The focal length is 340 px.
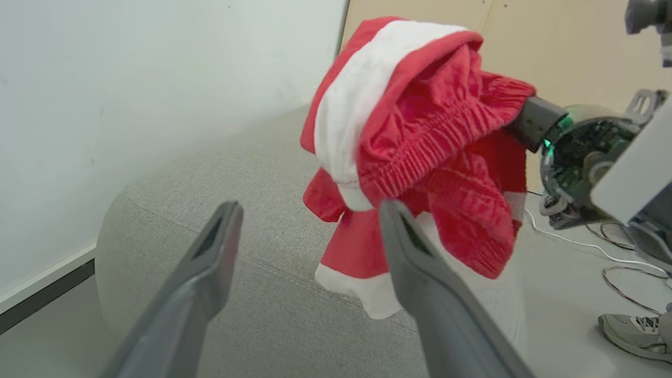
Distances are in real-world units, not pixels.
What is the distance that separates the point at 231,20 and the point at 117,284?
699 mm

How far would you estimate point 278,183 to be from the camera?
47.4 cm

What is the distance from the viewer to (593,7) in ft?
4.251

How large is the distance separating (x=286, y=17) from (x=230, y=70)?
1.059 feet

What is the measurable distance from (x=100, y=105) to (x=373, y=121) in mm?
629

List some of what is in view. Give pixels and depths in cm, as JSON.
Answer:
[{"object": "seat", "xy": [246, 282], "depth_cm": 37.3}]

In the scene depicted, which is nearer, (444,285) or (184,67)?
(444,285)

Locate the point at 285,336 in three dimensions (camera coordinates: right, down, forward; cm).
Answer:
(-5.4, 15.7, 36.0)

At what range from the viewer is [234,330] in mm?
378

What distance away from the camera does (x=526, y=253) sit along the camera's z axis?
3.766 feet

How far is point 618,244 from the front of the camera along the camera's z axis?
1.276 metres

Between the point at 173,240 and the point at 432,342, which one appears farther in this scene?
the point at 173,240

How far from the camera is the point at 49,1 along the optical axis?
44.5 centimetres

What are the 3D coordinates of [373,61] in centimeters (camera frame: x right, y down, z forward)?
(1.8, -6.2, 16.6)

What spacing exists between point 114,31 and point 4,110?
226 millimetres

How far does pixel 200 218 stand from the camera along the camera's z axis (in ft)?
1.337

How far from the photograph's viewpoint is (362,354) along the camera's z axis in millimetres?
346

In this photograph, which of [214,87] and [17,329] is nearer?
[17,329]
